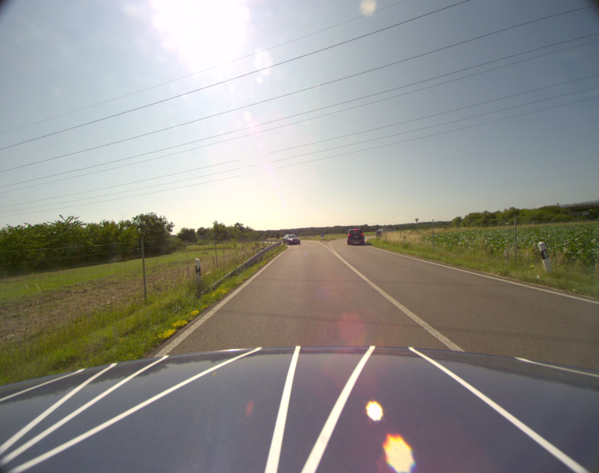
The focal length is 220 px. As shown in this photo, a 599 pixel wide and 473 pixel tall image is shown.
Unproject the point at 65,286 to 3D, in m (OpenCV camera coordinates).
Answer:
(-15.57, 3.33, 14.61)

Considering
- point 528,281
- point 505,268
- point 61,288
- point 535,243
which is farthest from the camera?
point 61,288

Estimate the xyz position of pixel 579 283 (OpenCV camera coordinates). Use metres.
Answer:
(7.12, 1.19, 5.62)

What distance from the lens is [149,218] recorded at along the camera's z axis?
127 feet

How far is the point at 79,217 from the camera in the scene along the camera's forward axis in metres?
27.3

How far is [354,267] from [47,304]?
14.9 m

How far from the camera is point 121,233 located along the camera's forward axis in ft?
107

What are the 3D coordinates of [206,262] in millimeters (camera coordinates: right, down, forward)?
(-9555, 2705, 22787)

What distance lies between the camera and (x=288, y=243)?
3094 centimetres

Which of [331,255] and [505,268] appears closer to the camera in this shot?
[505,268]

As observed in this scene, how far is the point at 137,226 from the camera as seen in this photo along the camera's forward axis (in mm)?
37165

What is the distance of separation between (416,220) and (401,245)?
3065 centimetres

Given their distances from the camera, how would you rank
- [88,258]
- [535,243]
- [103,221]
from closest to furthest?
[535,243]
[88,258]
[103,221]

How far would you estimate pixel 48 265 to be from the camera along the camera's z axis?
24.2m

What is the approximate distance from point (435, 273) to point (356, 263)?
3683 mm

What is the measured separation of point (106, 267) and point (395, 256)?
2815cm

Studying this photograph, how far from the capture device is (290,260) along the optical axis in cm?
1334

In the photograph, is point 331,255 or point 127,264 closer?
point 331,255

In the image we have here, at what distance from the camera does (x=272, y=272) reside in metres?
9.71

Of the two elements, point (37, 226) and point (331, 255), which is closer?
point (331, 255)

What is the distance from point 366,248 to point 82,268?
100 ft

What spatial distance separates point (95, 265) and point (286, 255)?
81.0 ft

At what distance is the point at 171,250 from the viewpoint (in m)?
41.1
